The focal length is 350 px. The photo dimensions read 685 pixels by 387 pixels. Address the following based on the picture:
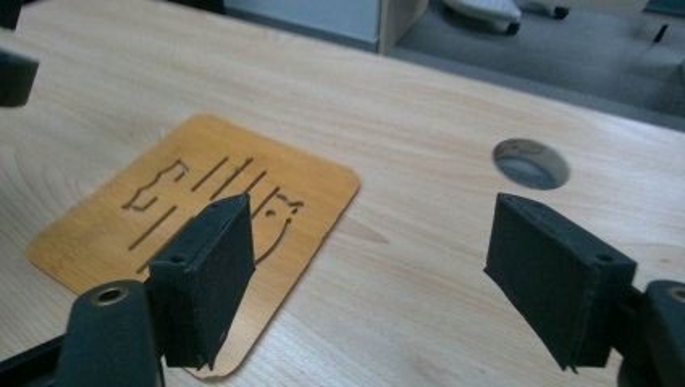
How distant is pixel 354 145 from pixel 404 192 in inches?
2.07

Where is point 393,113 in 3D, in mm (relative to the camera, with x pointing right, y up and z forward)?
(41, 62, 271)

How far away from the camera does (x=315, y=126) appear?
0.851 feet

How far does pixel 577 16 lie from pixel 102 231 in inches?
86.74

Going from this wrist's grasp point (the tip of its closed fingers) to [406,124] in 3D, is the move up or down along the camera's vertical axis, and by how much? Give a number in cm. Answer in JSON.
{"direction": "up", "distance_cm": 6.0}

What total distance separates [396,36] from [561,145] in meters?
1.451

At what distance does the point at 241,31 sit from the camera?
0.361m

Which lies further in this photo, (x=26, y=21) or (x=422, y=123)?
(x=26, y=21)

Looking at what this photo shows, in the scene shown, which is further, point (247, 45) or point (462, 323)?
point (247, 45)

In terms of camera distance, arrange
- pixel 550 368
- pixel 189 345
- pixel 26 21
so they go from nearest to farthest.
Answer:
pixel 189 345, pixel 550 368, pixel 26 21

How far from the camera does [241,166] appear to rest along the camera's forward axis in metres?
0.228

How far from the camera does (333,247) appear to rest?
192mm

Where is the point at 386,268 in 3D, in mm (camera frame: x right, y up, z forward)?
(24, -39, 184)

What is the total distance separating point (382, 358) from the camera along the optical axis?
0.155m

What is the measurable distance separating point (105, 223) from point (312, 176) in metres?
0.122

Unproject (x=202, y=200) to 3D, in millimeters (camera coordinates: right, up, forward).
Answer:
(-82, -4, 209)

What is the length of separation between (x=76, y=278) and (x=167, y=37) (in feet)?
0.886

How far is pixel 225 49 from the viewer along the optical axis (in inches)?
13.23

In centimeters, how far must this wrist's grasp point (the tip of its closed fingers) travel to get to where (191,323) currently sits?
6.3

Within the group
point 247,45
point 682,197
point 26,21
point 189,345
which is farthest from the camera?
point 26,21

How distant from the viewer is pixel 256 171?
225mm

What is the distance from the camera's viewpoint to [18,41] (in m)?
0.345

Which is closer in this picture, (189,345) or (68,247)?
(189,345)

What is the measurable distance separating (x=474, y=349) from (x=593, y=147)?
0.593 ft

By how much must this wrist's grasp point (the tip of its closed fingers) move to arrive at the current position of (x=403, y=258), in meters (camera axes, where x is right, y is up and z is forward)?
(0.024, -0.026, 0.076)

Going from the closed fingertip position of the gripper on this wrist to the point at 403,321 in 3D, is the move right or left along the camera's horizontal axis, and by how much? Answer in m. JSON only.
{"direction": "right", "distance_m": 0.021}

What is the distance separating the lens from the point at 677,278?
0.181m
